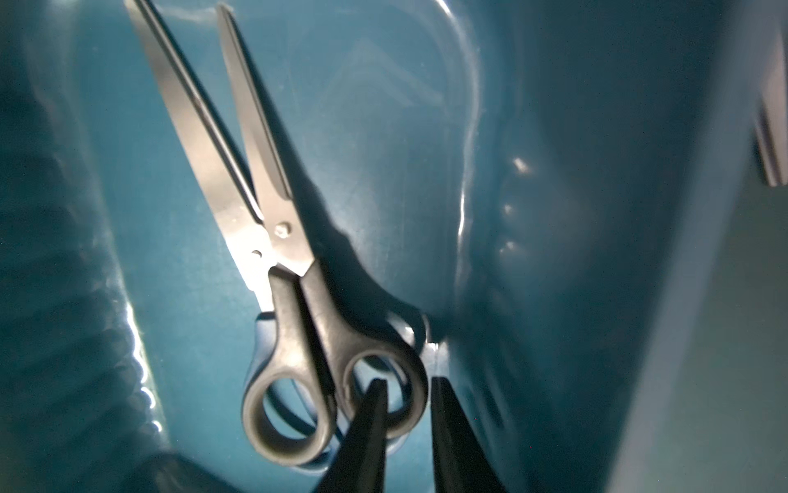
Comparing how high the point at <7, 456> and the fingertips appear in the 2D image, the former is lower.
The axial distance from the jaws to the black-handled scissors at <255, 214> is 3.1 cm.
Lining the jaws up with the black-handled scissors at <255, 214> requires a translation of 5.2 cm left and 5.2 cm up.
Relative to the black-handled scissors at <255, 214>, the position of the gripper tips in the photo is lower.
